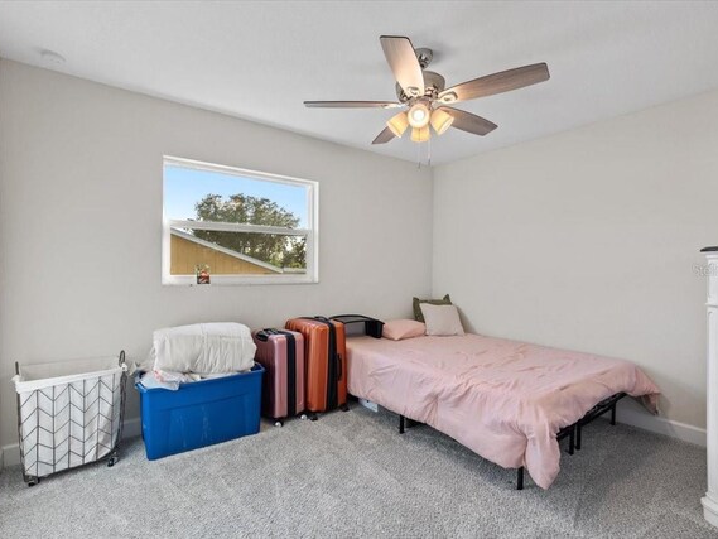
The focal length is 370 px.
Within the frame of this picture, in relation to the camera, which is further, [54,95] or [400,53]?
[54,95]

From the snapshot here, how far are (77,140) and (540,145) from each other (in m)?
3.79

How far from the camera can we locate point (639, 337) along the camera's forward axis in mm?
2988

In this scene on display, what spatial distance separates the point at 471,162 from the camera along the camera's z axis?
4.20 meters

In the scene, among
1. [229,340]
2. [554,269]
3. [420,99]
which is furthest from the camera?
[554,269]

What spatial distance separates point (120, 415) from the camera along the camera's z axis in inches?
93.7

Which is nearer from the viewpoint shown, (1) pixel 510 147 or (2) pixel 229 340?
(2) pixel 229 340

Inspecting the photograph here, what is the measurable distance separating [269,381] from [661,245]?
320cm

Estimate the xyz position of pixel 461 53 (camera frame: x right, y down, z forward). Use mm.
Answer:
(598, -1265, 2203)

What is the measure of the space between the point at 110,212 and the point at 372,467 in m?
2.47

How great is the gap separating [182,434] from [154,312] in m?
0.92

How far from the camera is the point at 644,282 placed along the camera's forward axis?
2.96 metres

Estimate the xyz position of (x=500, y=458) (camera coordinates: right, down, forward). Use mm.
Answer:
(764, 1025, 2038)

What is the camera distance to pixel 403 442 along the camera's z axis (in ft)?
8.76

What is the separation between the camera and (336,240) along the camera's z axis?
3813mm

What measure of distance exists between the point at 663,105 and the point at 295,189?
3.05 metres

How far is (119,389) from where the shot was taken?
2.36m

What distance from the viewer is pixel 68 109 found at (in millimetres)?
2446

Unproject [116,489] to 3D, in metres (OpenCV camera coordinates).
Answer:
(-1.34, 1.21, 2.04)

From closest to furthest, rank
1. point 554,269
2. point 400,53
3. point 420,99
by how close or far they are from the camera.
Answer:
point 400,53, point 420,99, point 554,269

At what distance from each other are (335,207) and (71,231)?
2.18 m

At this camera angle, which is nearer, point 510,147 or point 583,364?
point 583,364

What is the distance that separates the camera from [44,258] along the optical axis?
7.80 ft
